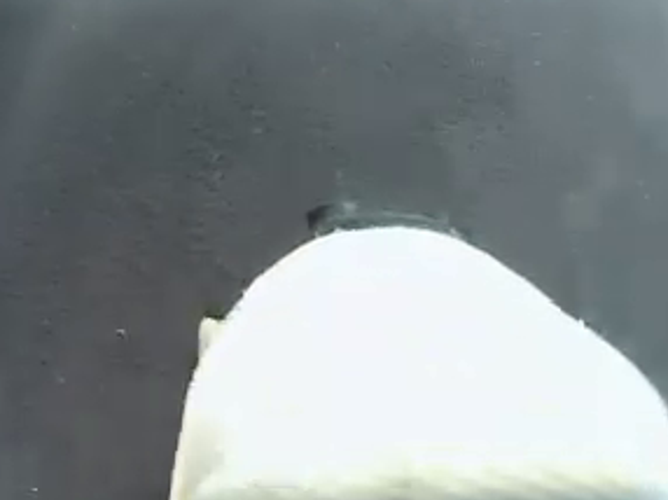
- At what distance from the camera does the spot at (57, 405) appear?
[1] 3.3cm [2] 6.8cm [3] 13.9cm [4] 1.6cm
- 3
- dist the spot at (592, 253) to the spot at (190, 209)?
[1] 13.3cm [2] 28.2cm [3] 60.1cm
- 1
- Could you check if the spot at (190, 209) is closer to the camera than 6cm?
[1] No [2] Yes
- 1
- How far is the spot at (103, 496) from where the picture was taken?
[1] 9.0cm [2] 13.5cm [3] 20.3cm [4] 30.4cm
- 2
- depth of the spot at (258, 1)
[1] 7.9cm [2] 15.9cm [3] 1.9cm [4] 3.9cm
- 2
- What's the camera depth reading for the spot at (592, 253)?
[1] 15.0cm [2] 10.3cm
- 1
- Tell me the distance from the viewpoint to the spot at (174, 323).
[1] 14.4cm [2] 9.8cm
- 1
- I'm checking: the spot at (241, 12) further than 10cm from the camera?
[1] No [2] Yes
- 2
